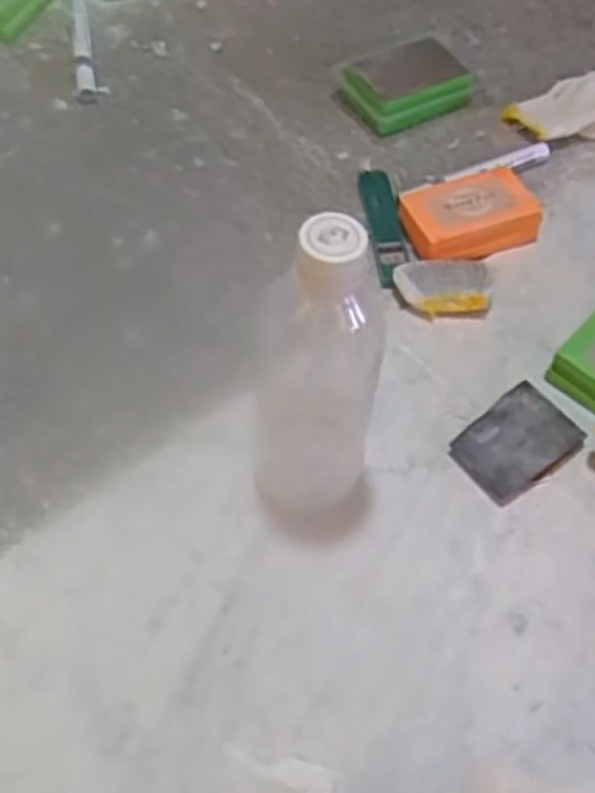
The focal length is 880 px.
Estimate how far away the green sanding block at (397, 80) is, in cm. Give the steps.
Edge pixels: (351, 107), (462, 64)
Real span across the line of sight ~ 10.0 cm
Span in pixels = sqrt((462 - 351)**2 + (107 - 64)**2) = 119 px
Depth = focal length * real span / span in pixels = 880 * 10.0 / 119 = 73.9 cm
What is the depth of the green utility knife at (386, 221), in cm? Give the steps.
Edge pixels: (364, 170), (393, 286)
Real span across the line of sight ~ 9.2 cm
Span in pixels = sqrt((393 - 364)**2 + (286 - 170)**2) = 120 px
Depth = focal length * real span / span in pixels = 880 * 9.2 / 120 = 67.5 cm
